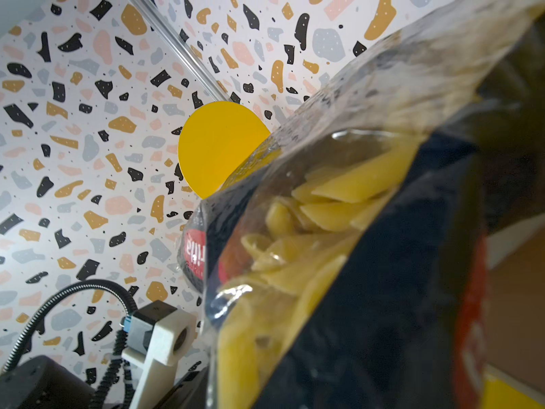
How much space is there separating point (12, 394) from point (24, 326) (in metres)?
0.592

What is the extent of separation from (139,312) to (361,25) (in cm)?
39.9

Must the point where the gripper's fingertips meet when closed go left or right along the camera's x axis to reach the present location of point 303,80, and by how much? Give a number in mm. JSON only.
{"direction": "right", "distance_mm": 62}

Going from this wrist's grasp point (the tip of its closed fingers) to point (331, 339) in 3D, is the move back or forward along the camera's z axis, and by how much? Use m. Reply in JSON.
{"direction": "back", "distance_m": 0.039}

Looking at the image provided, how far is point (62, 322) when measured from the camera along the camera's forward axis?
0.608m

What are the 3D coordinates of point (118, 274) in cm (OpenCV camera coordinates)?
(-43.8, 18.4, 65.5)

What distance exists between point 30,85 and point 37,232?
33.3cm

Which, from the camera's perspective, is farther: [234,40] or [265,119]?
[265,119]

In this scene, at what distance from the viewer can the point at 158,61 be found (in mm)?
638

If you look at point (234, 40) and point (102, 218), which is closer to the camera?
point (234, 40)

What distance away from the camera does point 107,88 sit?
1.984 ft

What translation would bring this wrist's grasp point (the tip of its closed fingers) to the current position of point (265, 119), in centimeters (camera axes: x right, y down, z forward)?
(-2.1, -27.8, 56.1)

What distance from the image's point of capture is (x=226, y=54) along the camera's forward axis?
0.549 meters

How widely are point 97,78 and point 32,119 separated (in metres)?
0.174

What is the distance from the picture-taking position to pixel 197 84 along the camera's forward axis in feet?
2.243

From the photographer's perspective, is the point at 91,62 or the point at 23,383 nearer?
the point at 23,383

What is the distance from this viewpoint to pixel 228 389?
61 millimetres

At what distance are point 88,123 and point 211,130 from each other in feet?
1.293

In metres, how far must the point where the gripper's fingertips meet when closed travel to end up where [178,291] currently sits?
0.727

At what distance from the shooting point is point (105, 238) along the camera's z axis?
0.636 m

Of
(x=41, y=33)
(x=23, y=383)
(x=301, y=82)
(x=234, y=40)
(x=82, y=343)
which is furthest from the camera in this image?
(x=82, y=343)

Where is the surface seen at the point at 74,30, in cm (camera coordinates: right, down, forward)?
(-48.7, -40.2, 56.4)

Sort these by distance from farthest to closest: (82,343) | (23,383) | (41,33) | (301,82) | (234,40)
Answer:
1. (82,343)
2. (41,33)
3. (234,40)
4. (301,82)
5. (23,383)

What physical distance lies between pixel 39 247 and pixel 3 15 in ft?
1.610

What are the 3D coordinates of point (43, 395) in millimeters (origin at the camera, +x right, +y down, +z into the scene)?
(-180, 141, 183)

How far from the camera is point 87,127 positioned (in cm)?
59.8

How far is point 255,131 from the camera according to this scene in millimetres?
486
